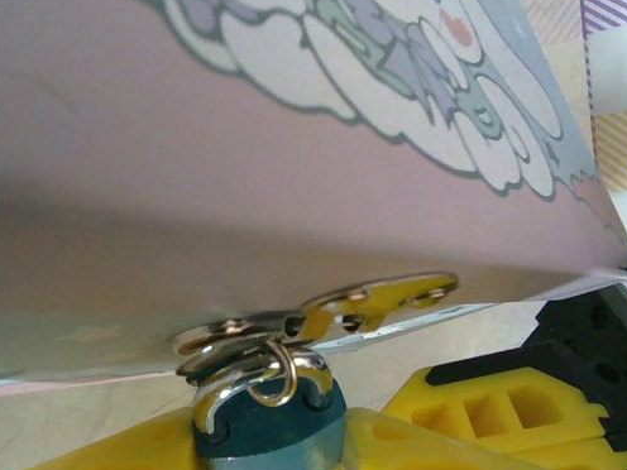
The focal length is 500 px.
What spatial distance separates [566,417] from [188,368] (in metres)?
0.094

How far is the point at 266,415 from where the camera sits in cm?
7.6

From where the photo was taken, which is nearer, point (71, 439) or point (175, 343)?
point (175, 343)

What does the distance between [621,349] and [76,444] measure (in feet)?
0.493

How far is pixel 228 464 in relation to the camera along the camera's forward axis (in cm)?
7.4

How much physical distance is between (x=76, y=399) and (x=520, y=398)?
0.384ft

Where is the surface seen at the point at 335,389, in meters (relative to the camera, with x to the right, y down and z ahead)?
(0.004, 0.026, 0.083)

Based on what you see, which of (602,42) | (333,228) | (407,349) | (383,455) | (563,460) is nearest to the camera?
(333,228)

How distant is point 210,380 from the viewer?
7.1cm

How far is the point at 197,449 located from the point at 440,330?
8.97 inches

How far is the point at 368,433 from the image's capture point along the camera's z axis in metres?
0.078

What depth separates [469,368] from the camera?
0.431 feet

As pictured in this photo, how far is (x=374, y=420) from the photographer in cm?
8.3

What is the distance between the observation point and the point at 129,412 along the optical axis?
0.468ft

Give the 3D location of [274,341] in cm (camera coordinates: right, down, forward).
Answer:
(-0.6, 1.6, 7.4)

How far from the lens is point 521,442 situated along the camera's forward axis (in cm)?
11.5

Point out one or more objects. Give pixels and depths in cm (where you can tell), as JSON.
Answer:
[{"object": "metal hasp", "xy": [378, 300]}, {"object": "padlock", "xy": [272, 441], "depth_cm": 7.4}]

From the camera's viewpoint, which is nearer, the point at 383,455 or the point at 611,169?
the point at 383,455
